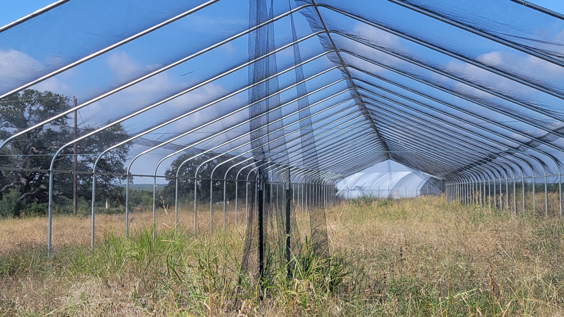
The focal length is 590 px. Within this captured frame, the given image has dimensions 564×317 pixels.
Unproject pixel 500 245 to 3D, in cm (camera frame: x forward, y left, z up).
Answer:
(658, -253, -100)

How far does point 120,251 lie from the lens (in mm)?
6842

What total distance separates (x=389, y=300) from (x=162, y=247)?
3.20m

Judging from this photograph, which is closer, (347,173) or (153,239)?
(153,239)

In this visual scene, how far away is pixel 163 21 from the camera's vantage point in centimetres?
572

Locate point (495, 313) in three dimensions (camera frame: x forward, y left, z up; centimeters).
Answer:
(378, -141, -102)

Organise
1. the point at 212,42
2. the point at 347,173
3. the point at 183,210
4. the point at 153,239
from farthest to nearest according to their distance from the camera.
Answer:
the point at 347,173
the point at 183,210
the point at 153,239
the point at 212,42

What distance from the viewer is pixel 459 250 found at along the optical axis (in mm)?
6658

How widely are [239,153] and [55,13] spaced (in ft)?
29.6

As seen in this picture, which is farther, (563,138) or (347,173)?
(347,173)

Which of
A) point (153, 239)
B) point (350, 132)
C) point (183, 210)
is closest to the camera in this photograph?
point (153, 239)

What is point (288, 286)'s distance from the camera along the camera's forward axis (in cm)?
438

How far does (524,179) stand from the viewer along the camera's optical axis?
15.3 meters

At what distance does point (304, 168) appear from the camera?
63.1ft

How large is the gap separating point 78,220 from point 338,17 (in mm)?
5668

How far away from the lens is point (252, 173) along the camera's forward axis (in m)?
18.2

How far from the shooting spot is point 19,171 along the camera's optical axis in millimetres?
8086

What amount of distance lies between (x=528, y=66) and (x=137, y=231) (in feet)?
21.7

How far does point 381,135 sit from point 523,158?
5063 mm

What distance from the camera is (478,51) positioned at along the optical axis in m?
6.40

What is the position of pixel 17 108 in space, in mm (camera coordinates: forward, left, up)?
(6790, 2927, 556)

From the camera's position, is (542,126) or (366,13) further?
(542,126)

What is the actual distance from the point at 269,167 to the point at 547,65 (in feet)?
20.5
